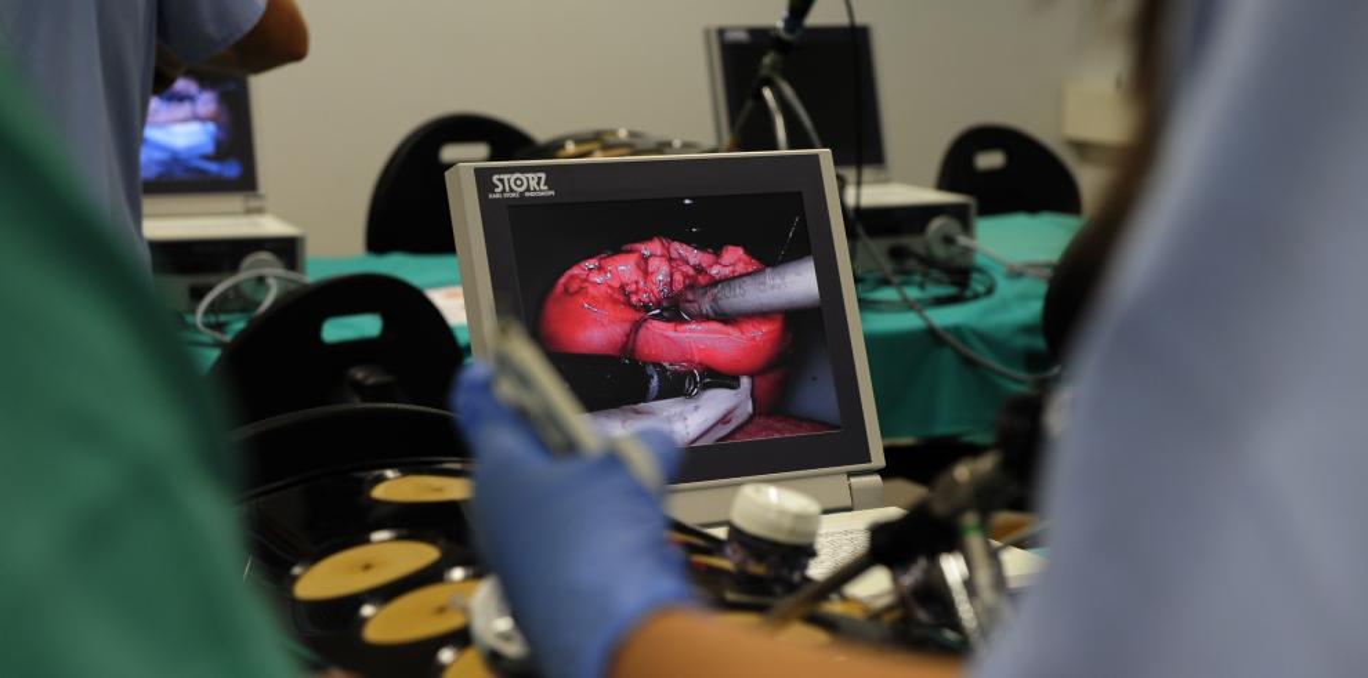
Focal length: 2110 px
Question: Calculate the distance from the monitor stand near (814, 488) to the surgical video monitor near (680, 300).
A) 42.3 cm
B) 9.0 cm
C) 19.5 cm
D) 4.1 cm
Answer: C

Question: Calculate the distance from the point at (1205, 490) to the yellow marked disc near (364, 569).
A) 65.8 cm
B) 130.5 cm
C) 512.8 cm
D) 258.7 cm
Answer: A

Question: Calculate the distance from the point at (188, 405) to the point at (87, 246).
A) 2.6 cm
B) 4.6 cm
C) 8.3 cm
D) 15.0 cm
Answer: C

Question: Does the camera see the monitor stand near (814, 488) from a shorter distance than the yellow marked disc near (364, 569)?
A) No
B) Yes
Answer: A

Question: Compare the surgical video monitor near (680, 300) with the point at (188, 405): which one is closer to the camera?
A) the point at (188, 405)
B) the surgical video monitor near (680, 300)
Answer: A

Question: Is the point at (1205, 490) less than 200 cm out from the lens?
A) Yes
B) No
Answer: A

